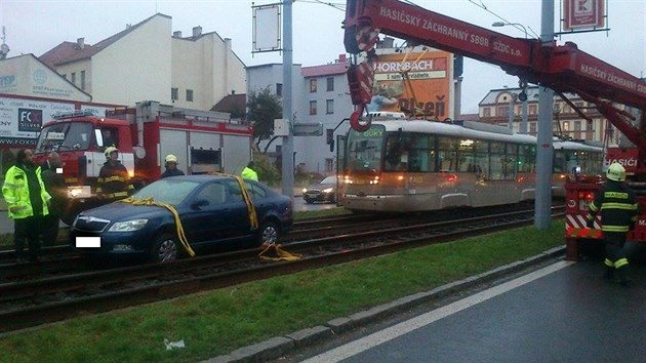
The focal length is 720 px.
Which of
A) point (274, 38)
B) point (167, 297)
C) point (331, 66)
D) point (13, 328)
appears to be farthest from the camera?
point (331, 66)

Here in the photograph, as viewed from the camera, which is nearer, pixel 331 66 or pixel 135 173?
pixel 135 173

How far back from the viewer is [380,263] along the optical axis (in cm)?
1136

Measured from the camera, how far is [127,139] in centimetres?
1783

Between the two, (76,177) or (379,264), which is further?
(76,177)

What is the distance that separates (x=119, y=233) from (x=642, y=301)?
7.37m

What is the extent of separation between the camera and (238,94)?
71375mm

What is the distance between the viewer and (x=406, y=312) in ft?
28.5

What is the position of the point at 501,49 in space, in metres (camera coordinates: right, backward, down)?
(3.10, -12.55, -2.29)

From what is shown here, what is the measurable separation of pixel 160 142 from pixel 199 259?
7575 millimetres

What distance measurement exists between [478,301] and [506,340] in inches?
76.4

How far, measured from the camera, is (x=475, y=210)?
2466 cm

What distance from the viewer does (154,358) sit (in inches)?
240

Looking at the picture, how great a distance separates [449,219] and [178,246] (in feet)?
38.6

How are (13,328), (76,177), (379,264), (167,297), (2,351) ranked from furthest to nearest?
(76,177)
(379,264)
(167,297)
(13,328)
(2,351)

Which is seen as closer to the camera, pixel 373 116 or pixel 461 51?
pixel 461 51

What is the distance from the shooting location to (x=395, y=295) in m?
9.02

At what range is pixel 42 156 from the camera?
16500 millimetres

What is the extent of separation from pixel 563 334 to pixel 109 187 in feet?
30.7

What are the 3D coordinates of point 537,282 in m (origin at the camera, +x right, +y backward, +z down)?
(3.19, -10.74, 1.50)

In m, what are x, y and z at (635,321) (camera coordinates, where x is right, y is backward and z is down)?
(3.57, -8.28, 1.60)

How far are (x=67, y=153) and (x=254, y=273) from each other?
24.4ft

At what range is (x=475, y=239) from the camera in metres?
14.6
